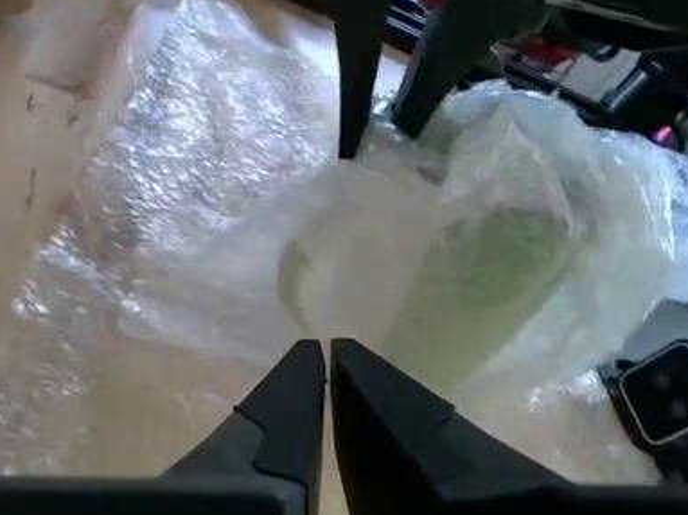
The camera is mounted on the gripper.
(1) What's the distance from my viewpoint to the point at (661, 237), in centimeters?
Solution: 17.2 cm
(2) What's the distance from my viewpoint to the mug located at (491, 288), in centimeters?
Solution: 16.8 cm
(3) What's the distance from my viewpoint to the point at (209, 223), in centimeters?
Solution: 27.4 cm
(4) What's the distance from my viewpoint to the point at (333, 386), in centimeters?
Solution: 9.4 cm
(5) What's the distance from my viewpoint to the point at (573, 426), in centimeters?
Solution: 30.9 cm
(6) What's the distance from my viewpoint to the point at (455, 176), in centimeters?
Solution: 17.6 cm
